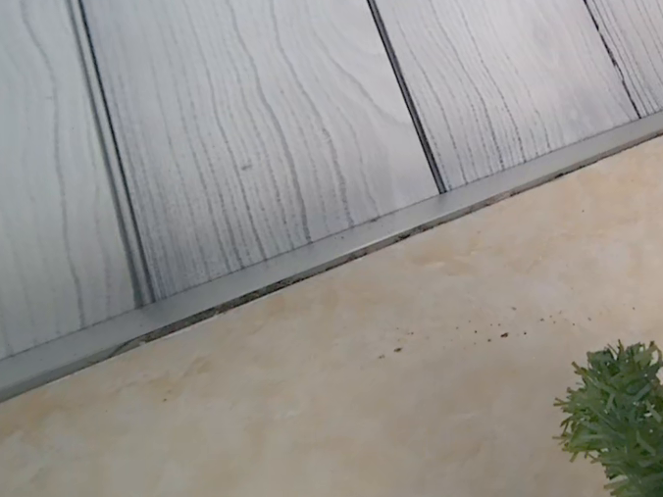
Q: Estimate the real-world distance between the spot at pixel x=330, y=3 and the spot at pixel x=45, y=240. Report lengths in m. No need to be exact. Leave out the unit.
A: 0.21
Q: How far is the spot at pixel x=102, y=214 away from the spot at pixel x=169, y=119, in m? No need to be exact. Leave out the unit.
A: 0.07
Q: What's the distance from my viewpoint to the spot at pixel x=169, y=119, in m? No need to be exact. Leave out the unit.
A: 0.45
Q: How far away from the viewer does the spot at pixel x=102, y=214 sit, in m? No need to be exact. Leave out the unit.
A: 0.47
Q: Does the spot at pixel x=330, y=3 appear deeper in the image than the spot at pixel x=553, y=174?
A: no
Q: So how far is the spot at pixel x=495, y=289 from the spot at pixel x=268, y=272, in m? No need to be exact. Leave out the unit.
A: 0.17
Q: Estimate the camera's range to the spot at pixel x=268, y=272. Report lengths in m. No need to be exact. Leave out the unit.
A: 0.53
Q: distance camera the spot at pixel x=495, y=289
Report lengths in m. No need to be exact. Leave out the unit.
A: 0.50
